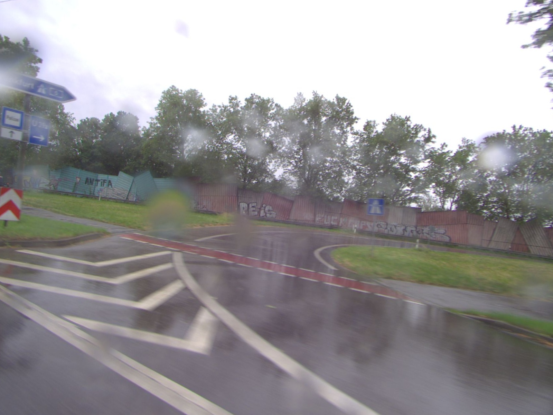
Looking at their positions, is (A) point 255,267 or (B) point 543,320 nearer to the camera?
(B) point 543,320

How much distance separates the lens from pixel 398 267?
13.9 m

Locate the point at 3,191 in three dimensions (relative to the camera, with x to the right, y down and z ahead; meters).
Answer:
(-6.48, -0.36, 8.12)

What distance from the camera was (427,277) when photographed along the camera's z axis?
484 inches

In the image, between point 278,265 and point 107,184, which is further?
point 107,184

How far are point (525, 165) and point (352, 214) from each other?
22422 millimetres

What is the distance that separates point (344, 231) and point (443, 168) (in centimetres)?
2098

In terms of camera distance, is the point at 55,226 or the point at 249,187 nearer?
the point at 55,226

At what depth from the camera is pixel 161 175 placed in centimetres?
5616

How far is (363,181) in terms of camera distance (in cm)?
5083

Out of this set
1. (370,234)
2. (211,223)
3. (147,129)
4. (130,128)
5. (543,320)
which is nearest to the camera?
(543,320)

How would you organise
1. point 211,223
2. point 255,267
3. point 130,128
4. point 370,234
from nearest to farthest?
point 255,267, point 211,223, point 370,234, point 130,128

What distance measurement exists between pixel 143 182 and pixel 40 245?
47662 millimetres

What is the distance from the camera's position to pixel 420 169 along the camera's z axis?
5190cm

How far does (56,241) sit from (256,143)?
1667 inches

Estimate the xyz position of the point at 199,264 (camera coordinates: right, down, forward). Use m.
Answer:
(-2.09, 1.48, 9.23)

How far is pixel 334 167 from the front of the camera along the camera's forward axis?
49201 mm

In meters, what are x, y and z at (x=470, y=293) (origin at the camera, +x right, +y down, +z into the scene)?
(6.02, 2.56, 10.48)

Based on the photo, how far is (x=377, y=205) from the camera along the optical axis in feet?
57.9

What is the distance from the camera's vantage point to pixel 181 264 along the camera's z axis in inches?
344

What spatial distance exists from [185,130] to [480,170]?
1709 inches

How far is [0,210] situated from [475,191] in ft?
179

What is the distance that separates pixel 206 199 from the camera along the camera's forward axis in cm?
5196
